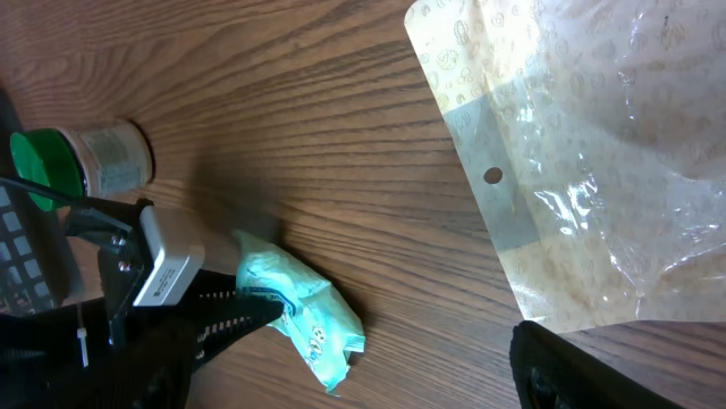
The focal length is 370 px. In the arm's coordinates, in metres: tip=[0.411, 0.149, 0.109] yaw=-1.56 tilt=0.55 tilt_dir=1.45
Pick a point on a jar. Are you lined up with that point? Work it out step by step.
Jar: pixel (89, 163)
Going straight down, the gripper lands at: (480, 202)
Offset right in the picture ≈ -0.303 m
Offset up in the picture ≈ -0.010 m, ignoring height (the point only appears above the landing spot because of the viewpoint)
Picture right, in the arm's axes = (cos(yaw), sin(yaw)) = (cos(-1.56), sin(-1.56)) = (0.011, -1.000)
Picture up, in the arm's axes = (-sin(yaw), cos(yaw)) = (1.000, 0.011)
Move = offset right × picture right + offset up × picture up = -0.303 × (0.011, -1.000) + (-0.010) × (1.000, 0.011) = (-0.013, 0.303) m
Target = tip + move = (0.411, 0.149) + (-0.013, 0.303) = (0.398, 0.452) m
Length of the move = √((-0.013)² + 0.303²) = 0.303 m
Lined up (within 0.02 m)? 0.303 ≥ 0.02, so no
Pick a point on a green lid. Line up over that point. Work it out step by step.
Green lid: pixel (43, 158)
Going straight down, the gripper lands at: (480, 202)
Offset right in the picture ≈ -0.309 m
Offset up in the picture ≈ -0.001 m
Picture right, in the arm's axes = (cos(yaw), sin(yaw)) = (cos(-1.56), sin(-1.56)) = (0.011, -1.000)
Picture up, in the arm's axes = (-sin(yaw), cos(yaw)) = (1.000, 0.011)
Move = offset right × picture right + offset up × picture up = -0.309 × (0.011, -1.000) + (-0.001) × (1.000, 0.011) = (-0.004, 0.309) m
Target = tip + move = (0.411, 0.149) + (-0.004, 0.309) = (0.407, 0.458) m
Length of the move = √((-0.004)² + 0.309²) = 0.309 m
Lined up to begin with (within 0.02 m)? 0.309 ≥ 0.02, so no
